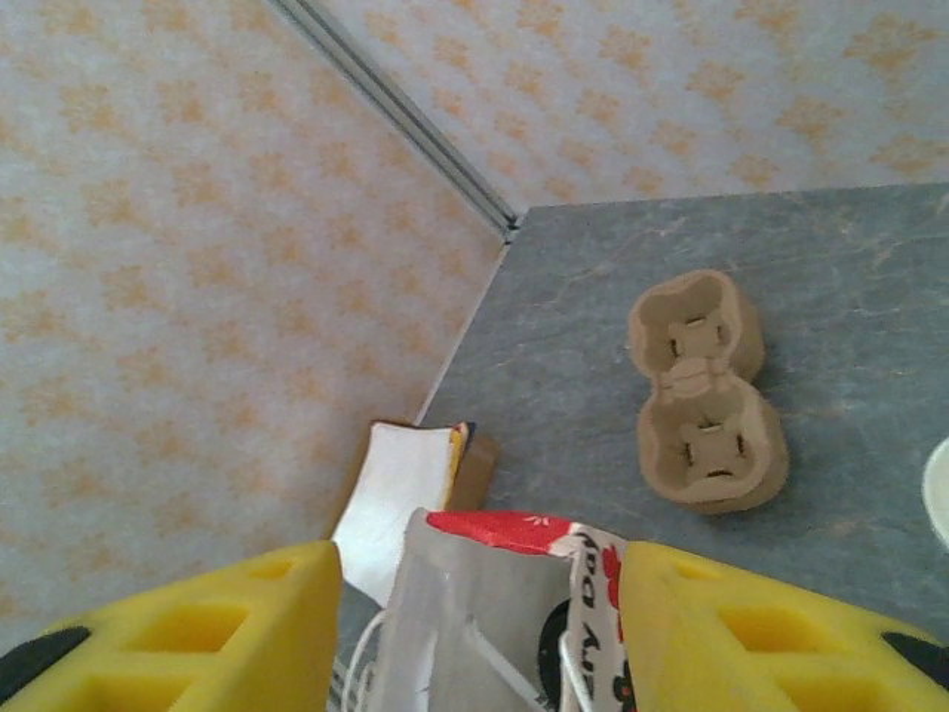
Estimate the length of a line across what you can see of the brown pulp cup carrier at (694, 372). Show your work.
Actual size ≈ 21.9 cm
Edge pixels: (674, 277), (725, 511)
Size in pixels = sqrt((725 - 674)^2 + (511 - 277)^2) = 239 px
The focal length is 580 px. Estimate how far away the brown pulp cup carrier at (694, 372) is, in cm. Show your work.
Distance = focal length * actual size / size in pixels = 580 * 21.9 / 239 = 53.1 cm
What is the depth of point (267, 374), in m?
0.77
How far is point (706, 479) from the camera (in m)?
0.46
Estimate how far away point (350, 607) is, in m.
0.76
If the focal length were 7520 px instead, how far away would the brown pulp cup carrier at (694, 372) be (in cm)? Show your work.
Distance = focal length * actual size / size in pixels = 7520 * 21.9 / 239 = 689.1 cm
